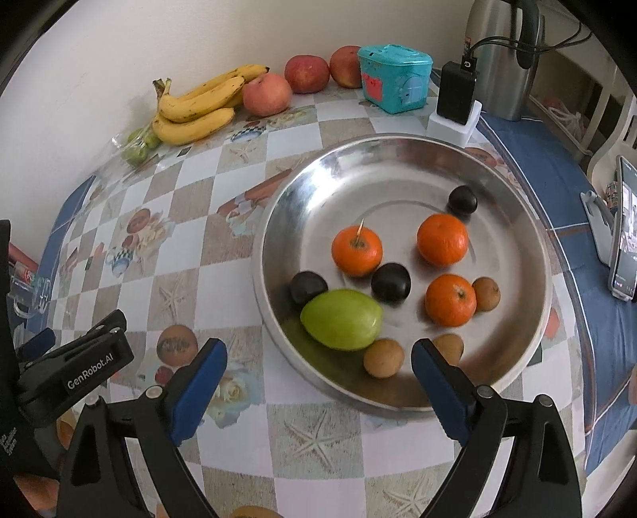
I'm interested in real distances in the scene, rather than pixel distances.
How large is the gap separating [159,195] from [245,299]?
223 millimetres

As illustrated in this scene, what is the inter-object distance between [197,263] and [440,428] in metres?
0.250

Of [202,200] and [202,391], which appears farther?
[202,200]

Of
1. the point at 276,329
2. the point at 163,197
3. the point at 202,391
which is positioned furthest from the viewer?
the point at 163,197

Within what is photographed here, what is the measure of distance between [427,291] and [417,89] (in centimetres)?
26.3

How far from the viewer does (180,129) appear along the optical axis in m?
0.294

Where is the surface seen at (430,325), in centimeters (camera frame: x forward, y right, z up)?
(16.0, 8.1, -3.7)

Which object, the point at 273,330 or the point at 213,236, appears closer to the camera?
the point at 273,330

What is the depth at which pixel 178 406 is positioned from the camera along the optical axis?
62 millimetres

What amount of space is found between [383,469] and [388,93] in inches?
14.86

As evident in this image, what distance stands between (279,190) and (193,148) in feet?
0.764

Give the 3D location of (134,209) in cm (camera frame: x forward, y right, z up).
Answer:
(28.0, -27.1, 9.6)

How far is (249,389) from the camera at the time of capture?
16.3 cm

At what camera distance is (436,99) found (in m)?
0.269

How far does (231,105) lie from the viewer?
30.4cm

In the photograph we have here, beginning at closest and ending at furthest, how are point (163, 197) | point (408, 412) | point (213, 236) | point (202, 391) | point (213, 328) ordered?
point (202, 391) → point (408, 412) → point (213, 328) → point (213, 236) → point (163, 197)

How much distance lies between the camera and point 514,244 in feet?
0.512

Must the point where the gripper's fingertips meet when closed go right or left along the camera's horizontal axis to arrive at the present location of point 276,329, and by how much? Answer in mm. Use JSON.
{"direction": "left", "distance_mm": 26}

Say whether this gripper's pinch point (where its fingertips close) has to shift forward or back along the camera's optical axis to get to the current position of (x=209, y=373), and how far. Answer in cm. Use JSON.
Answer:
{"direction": "back", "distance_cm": 4.0}

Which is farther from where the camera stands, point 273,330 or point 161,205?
point 161,205

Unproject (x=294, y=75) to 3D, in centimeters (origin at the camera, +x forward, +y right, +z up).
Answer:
(28.0, -3.4, 30.3)

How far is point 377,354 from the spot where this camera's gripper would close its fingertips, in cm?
4.0

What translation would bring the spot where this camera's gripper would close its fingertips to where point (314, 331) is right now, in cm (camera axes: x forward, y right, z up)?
(2.1, -0.3, 0.1)

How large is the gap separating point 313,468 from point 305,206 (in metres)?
0.207

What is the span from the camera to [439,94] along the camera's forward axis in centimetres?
18.2

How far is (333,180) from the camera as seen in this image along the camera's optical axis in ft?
0.690

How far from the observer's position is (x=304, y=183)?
19.8 centimetres
